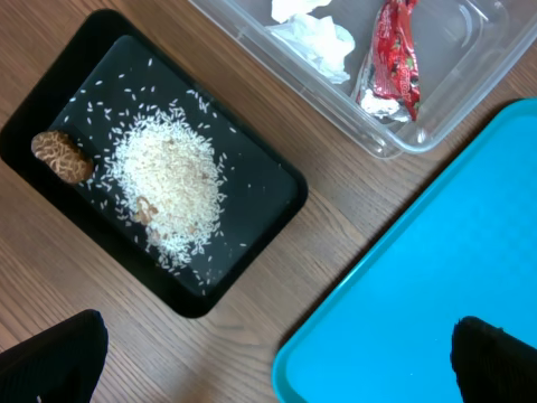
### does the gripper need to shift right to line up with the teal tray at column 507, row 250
Yes

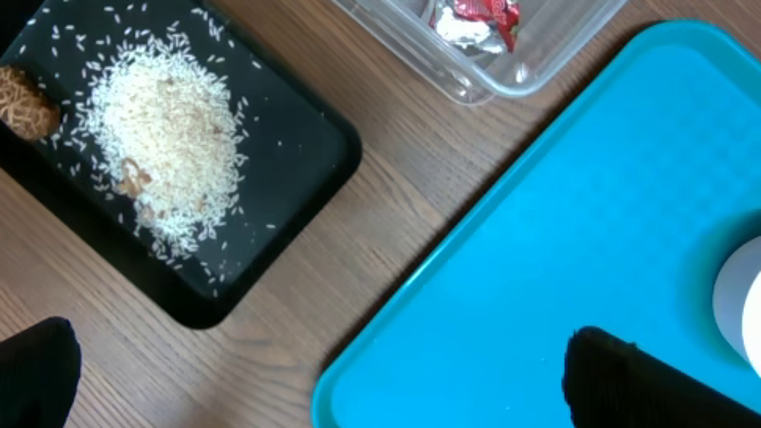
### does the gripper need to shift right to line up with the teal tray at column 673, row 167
Yes

